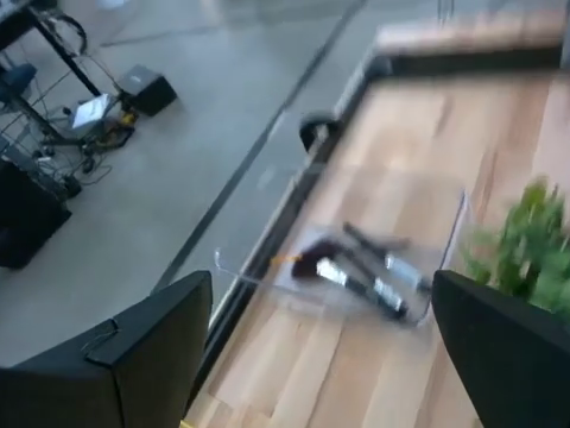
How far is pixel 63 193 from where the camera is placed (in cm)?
265.8

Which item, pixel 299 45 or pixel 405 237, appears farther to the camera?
pixel 299 45

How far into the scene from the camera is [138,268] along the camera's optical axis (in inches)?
76.91

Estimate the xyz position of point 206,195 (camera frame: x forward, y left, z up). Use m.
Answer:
(2.119, 0.433, 0.100)

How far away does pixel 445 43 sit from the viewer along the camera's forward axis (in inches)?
26.89

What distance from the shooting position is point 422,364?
366 mm

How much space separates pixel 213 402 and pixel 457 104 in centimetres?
52.9

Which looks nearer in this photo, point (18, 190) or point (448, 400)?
point (448, 400)

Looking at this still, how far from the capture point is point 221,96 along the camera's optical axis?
279.0 centimetres

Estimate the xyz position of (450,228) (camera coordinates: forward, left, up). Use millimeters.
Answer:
(447, -194, -17)

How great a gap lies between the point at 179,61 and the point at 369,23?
69.51 inches

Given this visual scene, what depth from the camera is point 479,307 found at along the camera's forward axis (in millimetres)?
84

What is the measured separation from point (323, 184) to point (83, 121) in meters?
3.08

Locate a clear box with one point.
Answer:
[265,279]

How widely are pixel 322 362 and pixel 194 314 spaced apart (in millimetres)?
348

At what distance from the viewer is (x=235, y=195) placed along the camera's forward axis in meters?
2.02

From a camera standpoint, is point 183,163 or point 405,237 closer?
point 405,237

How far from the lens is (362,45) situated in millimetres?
2492
